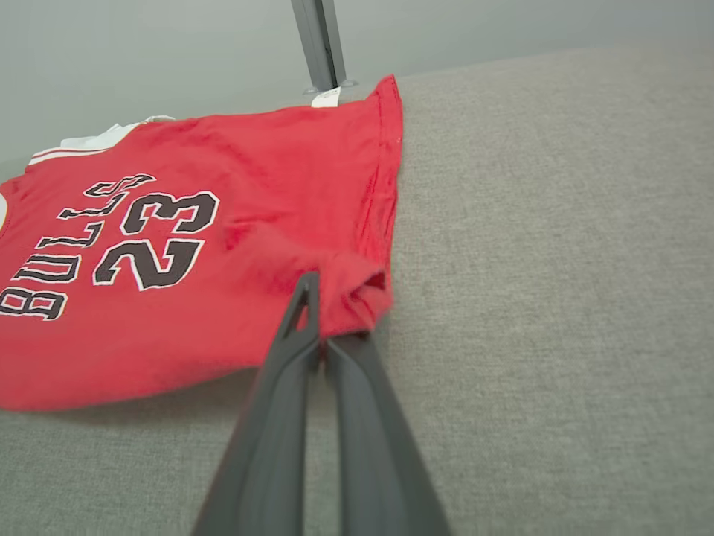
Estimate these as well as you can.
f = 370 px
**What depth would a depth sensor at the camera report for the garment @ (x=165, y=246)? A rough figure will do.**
243 mm.

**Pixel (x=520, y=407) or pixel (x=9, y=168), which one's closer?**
The nearer one is pixel (x=520, y=407).

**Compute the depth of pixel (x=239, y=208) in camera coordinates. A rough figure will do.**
It's 247 mm away.

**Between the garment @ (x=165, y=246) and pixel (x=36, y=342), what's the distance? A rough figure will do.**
About 99 mm.

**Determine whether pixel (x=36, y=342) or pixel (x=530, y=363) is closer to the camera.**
Going with pixel (x=530, y=363).

